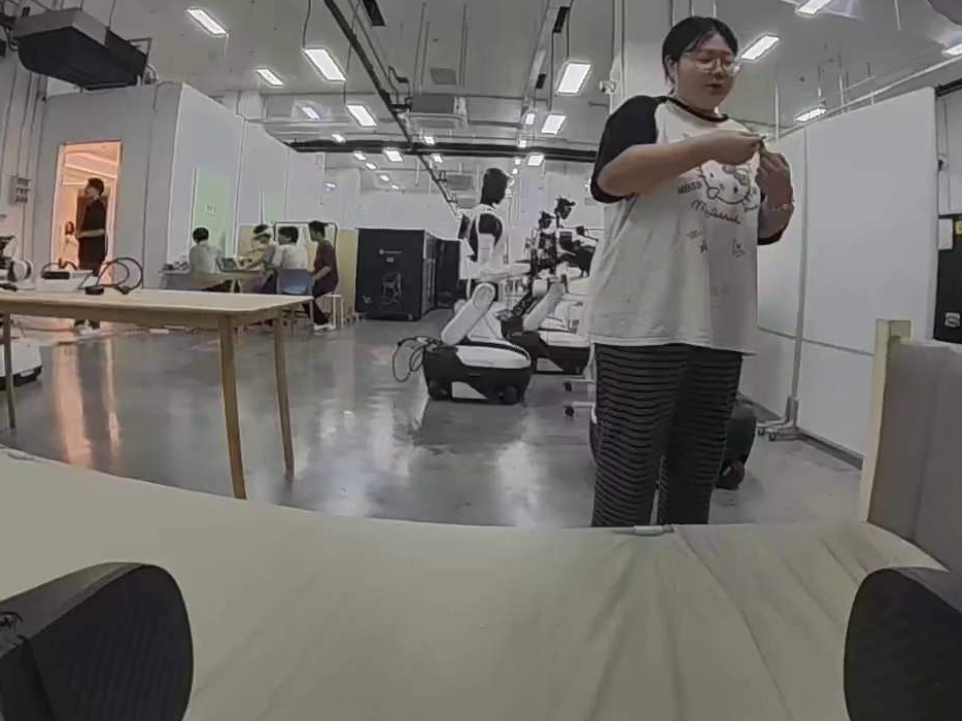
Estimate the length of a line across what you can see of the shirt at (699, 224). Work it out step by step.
True span: about 36.9 cm
Edge pixels: (606, 220), (757, 227)
Span in pixels = sqrt((757 - 606)^2 + (227 - 220)^2) = 151 px
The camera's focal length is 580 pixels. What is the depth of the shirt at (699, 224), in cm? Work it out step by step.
Distance from the camera = focal length * true span / span in pixels = 580 * 36.9 / 151 = 141.7 cm
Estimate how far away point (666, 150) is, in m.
1.237
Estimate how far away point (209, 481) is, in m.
2.122
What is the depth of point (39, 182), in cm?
586.9
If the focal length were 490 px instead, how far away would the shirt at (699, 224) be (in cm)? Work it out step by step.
Distance from the camera = focal length * true span / span in pixels = 490 * 36.9 / 151 = 119.7 cm
